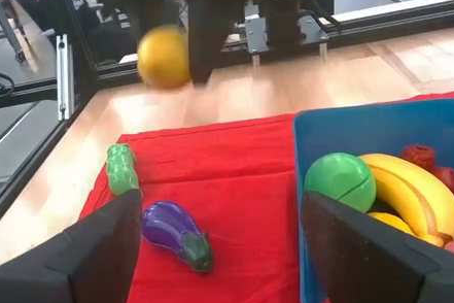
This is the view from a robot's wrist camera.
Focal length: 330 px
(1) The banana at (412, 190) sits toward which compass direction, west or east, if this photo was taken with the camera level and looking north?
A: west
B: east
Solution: B: east
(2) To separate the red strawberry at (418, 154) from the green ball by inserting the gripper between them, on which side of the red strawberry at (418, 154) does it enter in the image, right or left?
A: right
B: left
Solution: B: left
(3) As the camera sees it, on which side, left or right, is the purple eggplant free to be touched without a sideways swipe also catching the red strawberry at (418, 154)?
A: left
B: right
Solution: A: left
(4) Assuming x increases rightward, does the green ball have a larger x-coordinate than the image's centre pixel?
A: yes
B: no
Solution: A: yes
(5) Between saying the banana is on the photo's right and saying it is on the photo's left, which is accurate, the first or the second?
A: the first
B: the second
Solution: A: the first
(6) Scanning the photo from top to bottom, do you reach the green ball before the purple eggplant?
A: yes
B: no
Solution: A: yes
